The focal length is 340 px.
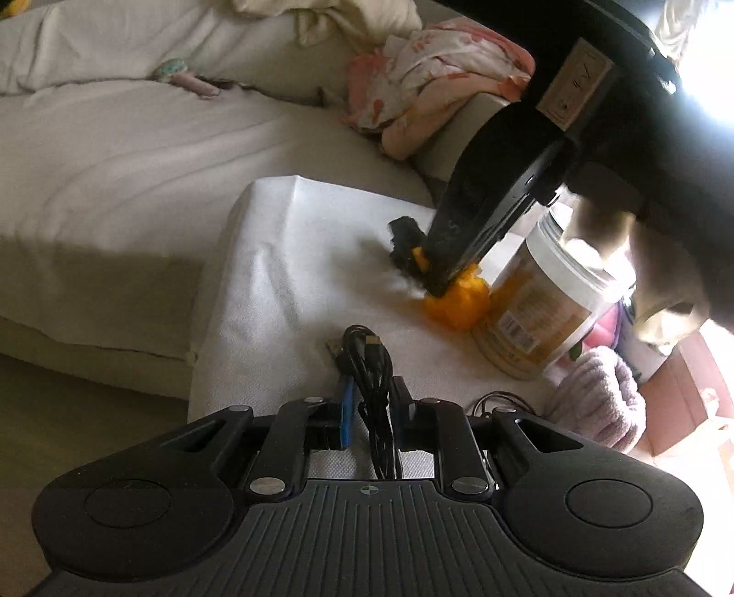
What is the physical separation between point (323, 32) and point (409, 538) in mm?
878

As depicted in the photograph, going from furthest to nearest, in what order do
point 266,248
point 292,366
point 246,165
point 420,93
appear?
1. point 420,93
2. point 246,165
3. point 266,248
4. point 292,366

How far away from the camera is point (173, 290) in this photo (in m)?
0.337

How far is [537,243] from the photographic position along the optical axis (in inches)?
7.22

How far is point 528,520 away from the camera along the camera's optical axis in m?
0.048

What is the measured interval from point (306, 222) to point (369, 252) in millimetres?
53

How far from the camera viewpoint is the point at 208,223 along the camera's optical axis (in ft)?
1.104

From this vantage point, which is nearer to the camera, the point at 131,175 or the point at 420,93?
the point at 131,175

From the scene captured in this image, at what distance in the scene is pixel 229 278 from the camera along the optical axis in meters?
0.194

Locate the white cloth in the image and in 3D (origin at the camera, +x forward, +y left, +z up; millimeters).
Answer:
[293, 256], at (222, 50, 31)

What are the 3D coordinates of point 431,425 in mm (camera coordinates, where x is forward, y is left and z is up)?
(97, -19, -37)

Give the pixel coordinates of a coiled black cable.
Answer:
[369, 362]

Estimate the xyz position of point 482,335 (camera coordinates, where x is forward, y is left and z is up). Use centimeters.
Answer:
(22.5, -7.6, -2.1)

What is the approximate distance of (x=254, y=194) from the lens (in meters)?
0.259

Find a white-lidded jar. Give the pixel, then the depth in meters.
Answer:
(545, 312), 0.185 meters

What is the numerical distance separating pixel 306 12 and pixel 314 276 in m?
0.743

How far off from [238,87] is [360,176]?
0.455m

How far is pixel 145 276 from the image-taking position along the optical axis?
317 millimetres

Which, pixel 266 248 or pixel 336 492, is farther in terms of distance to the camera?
pixel 266 248

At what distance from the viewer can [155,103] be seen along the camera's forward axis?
47.8 cm
